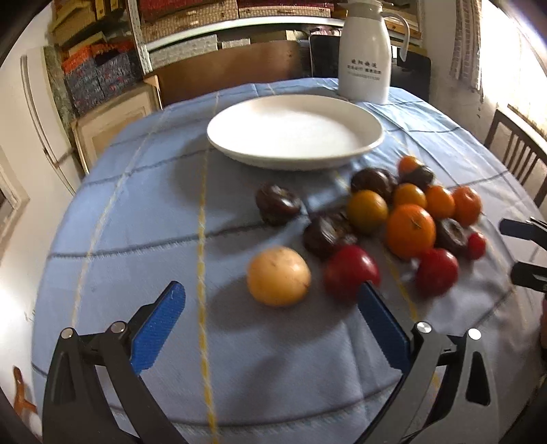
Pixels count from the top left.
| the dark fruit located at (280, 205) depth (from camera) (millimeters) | 173 |
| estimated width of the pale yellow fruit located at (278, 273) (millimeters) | 43 |
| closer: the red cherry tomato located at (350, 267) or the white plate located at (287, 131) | red cherry tomato |
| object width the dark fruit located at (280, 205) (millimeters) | 34 |
